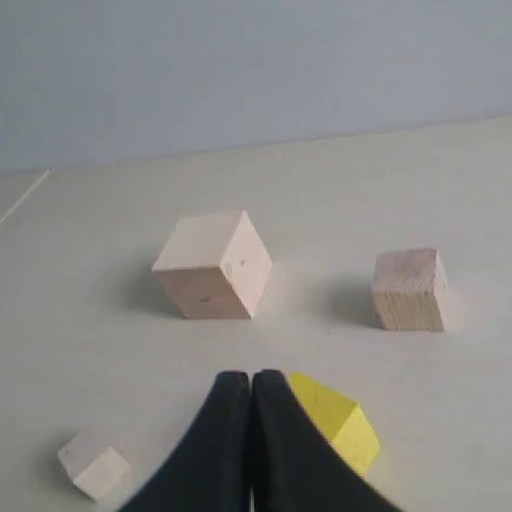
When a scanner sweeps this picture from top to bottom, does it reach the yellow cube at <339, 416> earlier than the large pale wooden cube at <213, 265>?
No.

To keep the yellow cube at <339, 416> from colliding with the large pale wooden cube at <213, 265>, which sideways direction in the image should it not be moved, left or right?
Left.

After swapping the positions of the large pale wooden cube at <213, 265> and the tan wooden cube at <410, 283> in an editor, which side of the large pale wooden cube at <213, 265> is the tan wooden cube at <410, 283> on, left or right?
Left.

